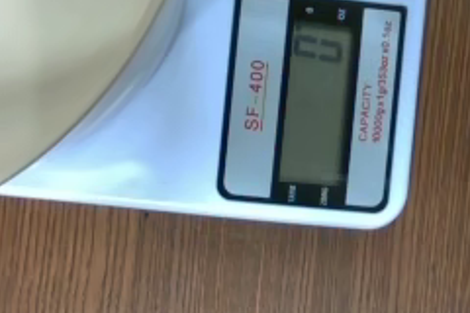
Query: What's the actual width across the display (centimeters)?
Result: Close to 2.1 cm.
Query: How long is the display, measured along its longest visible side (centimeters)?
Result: 5.1 cm, roughly.
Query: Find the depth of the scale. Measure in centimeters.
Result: It's roughly 20.2 cm from the lens.
